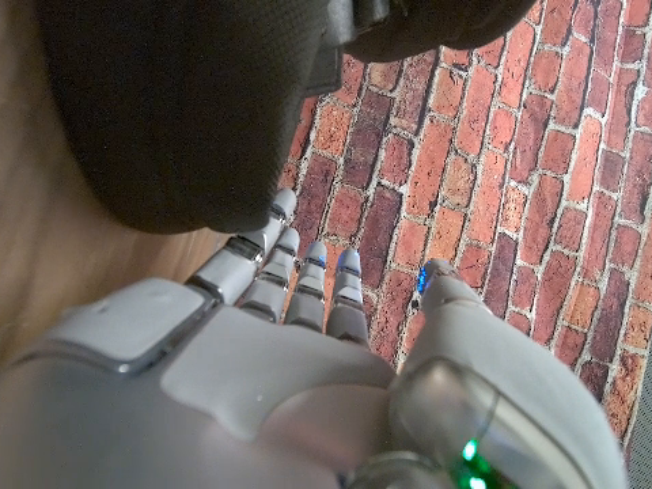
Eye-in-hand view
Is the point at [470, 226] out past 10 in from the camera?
Yes
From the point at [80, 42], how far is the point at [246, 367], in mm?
80 mm
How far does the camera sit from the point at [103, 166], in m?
0.096 m
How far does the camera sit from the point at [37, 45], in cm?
7.5 cm
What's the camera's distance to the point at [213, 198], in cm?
9.2 cm
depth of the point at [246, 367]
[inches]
2.5 in
